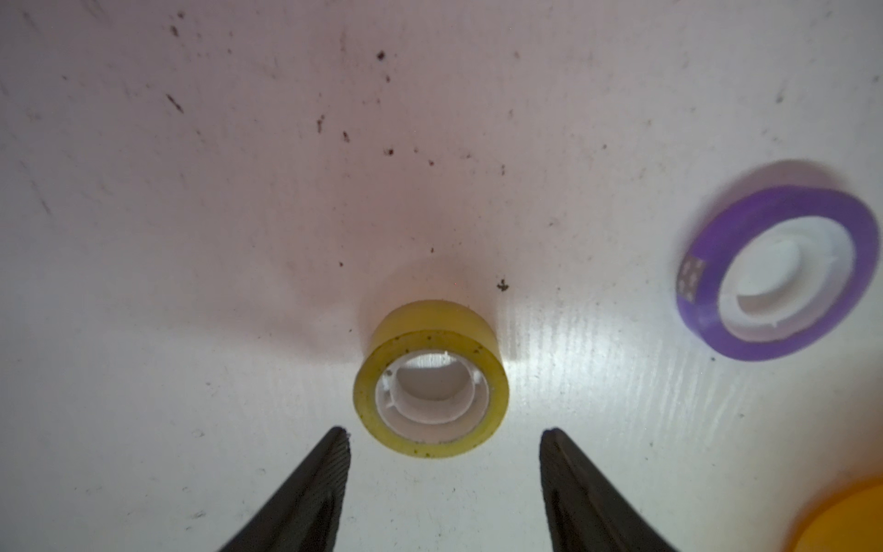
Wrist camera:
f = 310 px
Looking through the camera, the yellow-green translucent tape roll seen at (430, 389) is about 118 millimeters away.
Measured sideways from the fingers, the position of the yellow-green translucent tape roll seen at (430, 389) is 4 millimeters to the left.
